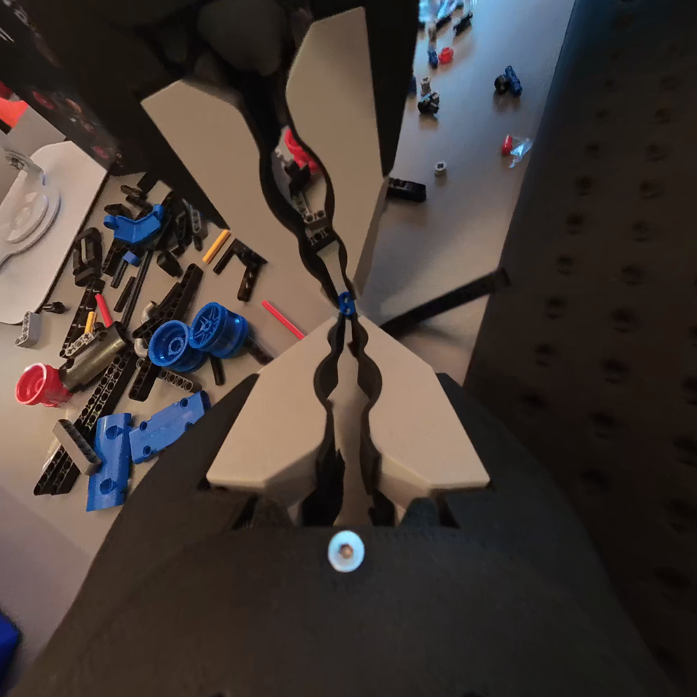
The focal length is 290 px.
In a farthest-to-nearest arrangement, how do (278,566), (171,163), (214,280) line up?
(214,280) > (171,163) > (278,566)

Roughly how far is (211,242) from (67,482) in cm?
19.2

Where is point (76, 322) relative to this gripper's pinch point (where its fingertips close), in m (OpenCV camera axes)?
(-0.221, -0.005, 0.085)

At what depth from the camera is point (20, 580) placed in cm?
18.7

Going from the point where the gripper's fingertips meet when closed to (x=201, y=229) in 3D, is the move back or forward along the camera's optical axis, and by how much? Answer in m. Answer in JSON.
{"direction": "forward", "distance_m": 0.074}

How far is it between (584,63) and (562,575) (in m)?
0.24

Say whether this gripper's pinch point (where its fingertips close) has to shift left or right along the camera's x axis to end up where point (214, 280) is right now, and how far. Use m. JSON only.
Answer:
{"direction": "left", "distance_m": 0.099}

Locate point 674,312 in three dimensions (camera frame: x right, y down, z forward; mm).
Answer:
(125, -14, 112)

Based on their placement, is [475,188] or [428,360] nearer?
[428,360]

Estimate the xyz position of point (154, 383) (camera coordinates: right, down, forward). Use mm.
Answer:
(-127, 23, 191)

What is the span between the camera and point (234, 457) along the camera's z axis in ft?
0.23

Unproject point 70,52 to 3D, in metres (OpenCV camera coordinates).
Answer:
(-0.068, -0.072, 0.072)

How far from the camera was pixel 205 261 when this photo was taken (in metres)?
0.23

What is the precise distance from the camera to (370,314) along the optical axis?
172 millimetres

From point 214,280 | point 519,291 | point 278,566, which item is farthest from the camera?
point 214,280

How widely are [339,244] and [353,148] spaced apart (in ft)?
0.12

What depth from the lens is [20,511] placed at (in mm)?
204

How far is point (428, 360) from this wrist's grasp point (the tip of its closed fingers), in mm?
47

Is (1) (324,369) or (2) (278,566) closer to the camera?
(2) (278,566)

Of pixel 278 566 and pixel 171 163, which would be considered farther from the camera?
pixel 171 163

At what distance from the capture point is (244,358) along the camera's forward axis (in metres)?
0.19

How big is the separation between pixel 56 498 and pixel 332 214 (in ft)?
0.85

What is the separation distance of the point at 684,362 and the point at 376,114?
0.14m

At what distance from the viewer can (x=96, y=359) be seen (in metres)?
0.21

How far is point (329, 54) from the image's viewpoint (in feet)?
0.25

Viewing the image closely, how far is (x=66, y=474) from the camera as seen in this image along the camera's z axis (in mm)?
192

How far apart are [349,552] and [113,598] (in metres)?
0.04
